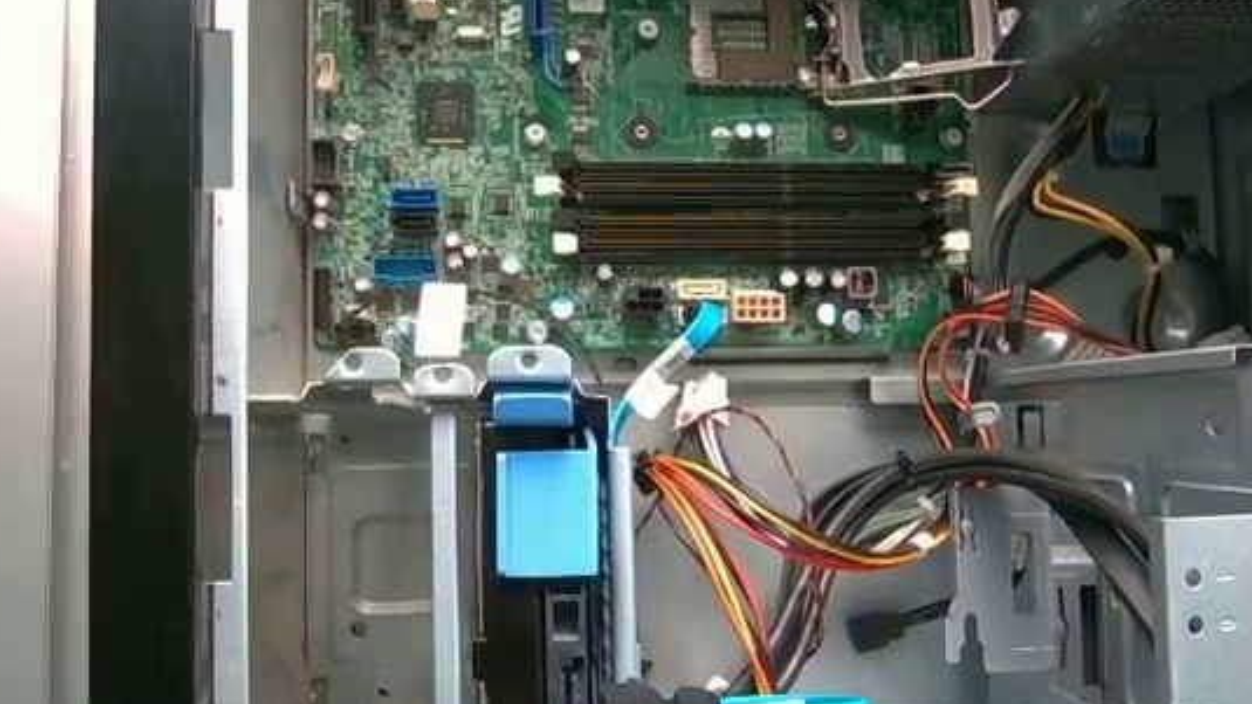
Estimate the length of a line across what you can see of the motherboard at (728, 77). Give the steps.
Real span ≈ 23.7 cm
Edge pixels: (312, 77), (962, 77)
Span in pixels = 962 - 312 = 650 px
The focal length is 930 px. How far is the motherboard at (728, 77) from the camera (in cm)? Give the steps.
Distance = focal length * real span / span in pixels = 930 * 23.7 / 650 = 33.9 cm
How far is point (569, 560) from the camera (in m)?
0.19
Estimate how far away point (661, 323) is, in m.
0.34
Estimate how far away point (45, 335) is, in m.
0.34
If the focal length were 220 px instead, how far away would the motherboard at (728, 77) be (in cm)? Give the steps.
Distance = focal length * real span / span in pixels = 220 * 23.7 / 650 = 8.0 cm
